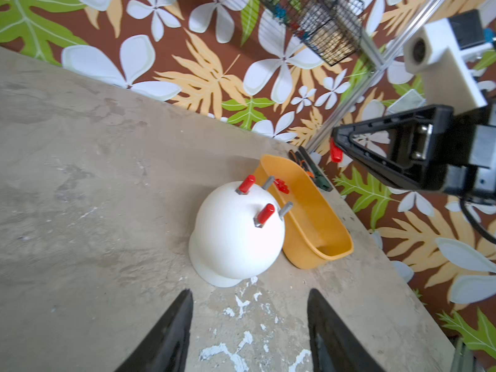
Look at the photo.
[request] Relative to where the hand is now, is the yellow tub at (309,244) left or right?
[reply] right
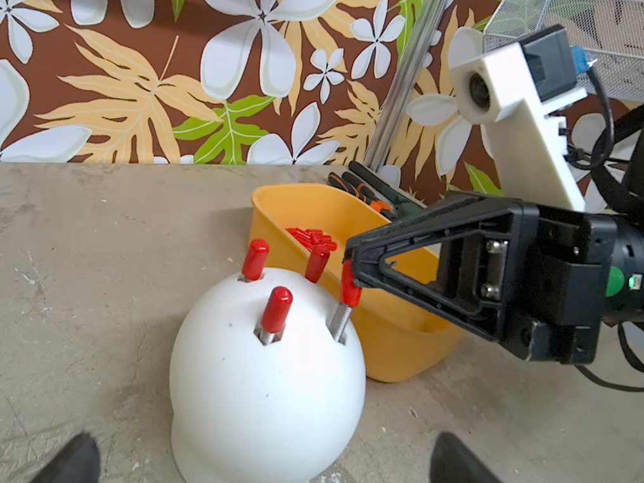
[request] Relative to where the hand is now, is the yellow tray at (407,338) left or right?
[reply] right
